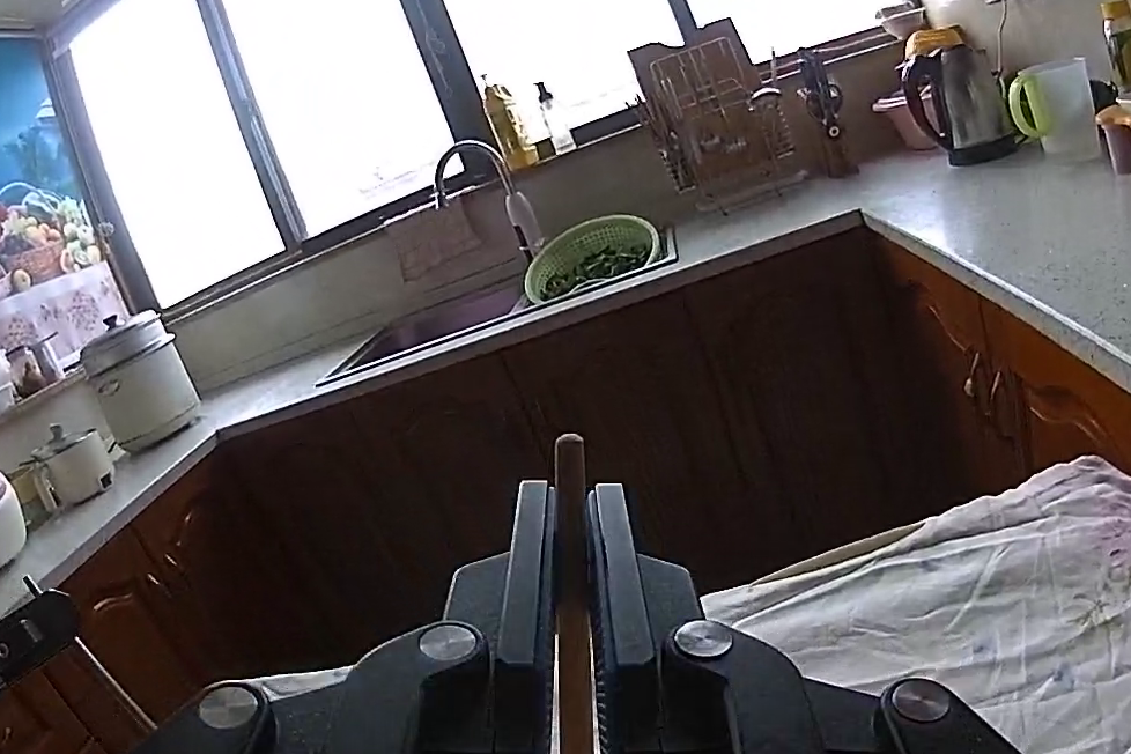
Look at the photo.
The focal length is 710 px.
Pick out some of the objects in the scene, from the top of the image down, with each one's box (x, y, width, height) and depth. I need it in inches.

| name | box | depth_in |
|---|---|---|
| electric kettle | [902, 43, 118, 124] | 44.9 |
| green plastic basket | [525, 215, 135, 89] | 62.6 |
| white rice cooker | [81, 311, 120, 141] | 60.1 |

